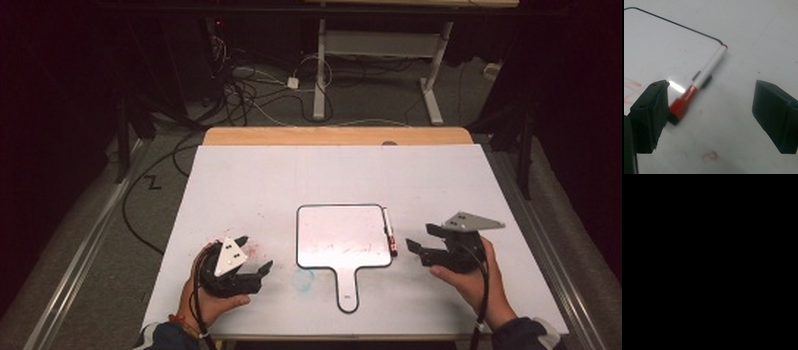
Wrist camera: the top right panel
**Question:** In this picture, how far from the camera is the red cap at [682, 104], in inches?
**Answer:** 6.6 in from the camera.

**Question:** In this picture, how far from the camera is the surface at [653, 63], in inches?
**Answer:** 7.9 in from the camera.

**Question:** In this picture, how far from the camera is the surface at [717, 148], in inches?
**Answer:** 5.8 in from the camera.

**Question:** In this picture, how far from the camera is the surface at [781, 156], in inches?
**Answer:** 5.7 in from the camera.

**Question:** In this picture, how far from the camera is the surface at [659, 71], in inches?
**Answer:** 7.6 in from the camera.

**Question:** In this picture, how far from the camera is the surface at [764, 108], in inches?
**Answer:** 3.7 in from the camera.

